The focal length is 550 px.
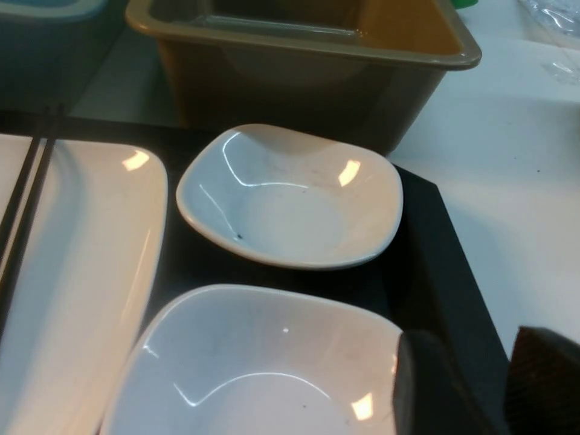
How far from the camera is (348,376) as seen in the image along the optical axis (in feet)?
0.762

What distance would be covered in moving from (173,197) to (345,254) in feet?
0.349

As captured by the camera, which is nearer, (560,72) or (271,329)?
(271,329)

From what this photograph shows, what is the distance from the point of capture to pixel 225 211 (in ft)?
1.028

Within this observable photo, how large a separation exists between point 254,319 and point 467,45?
212mm

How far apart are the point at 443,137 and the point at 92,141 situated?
0.819ft

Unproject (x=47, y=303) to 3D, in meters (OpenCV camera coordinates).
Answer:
(-0.113, 0.040, 0.253)

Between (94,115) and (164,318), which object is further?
(94,115)

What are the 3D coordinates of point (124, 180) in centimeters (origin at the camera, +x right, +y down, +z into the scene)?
(-9.9, -2.2, 32.6)

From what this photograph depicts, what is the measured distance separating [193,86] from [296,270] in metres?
0.137

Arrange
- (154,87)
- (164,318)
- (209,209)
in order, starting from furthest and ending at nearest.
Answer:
(154,87) > (209,209) > (164,318)

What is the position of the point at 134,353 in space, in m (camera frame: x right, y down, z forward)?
(-0.059, 0.052, 0.206)

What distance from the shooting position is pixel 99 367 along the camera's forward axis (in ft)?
0.758

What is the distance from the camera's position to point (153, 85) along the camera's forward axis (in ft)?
1.396

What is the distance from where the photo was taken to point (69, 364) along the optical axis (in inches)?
9.10

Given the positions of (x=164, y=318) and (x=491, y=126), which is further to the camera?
(x=491, y=126)

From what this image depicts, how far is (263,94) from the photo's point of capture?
34.2 cm

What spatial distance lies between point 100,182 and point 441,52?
0.229 m

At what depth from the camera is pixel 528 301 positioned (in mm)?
295

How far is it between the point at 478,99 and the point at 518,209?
0.474 feet

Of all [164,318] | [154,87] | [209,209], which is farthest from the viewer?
[154,87]

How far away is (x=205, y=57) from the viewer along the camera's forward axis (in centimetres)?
31.8

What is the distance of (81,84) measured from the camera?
38.5cm
